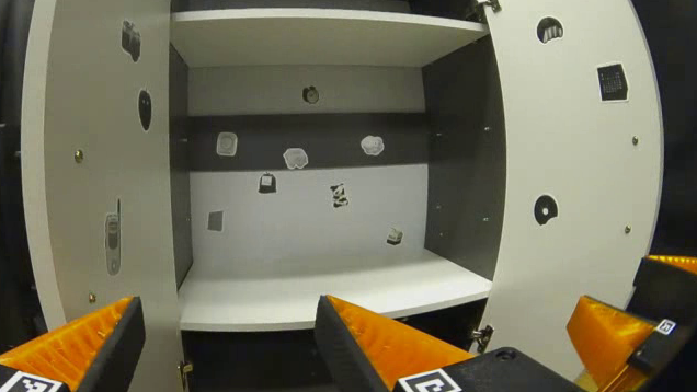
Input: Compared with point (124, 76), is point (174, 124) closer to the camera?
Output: No.
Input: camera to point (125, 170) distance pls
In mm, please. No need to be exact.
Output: 221 millimeters.
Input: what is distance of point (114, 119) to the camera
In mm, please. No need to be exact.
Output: 195 millimeters.
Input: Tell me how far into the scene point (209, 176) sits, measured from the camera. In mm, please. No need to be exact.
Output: 631 millimeters.
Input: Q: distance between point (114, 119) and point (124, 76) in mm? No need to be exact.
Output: 45 millimeters.
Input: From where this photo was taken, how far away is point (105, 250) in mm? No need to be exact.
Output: 182 millimeters.
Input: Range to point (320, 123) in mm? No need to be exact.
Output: 664 millimeters.
